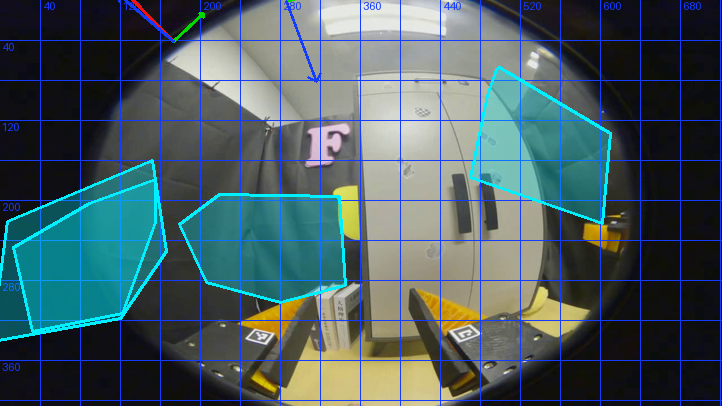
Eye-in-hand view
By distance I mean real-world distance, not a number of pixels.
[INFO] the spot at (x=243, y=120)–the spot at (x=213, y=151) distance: 36 cm
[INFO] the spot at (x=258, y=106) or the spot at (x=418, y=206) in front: The spot at (x=418, y=206)
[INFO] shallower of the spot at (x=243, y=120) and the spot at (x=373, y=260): The spot at (x=373, y=260)
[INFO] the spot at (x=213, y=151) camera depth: 62 cm
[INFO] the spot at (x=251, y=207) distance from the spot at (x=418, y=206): 93 cm
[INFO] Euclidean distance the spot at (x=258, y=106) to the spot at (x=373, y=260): 186 cm
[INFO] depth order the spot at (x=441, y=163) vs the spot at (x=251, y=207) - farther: The spot at (x=251, y=207)
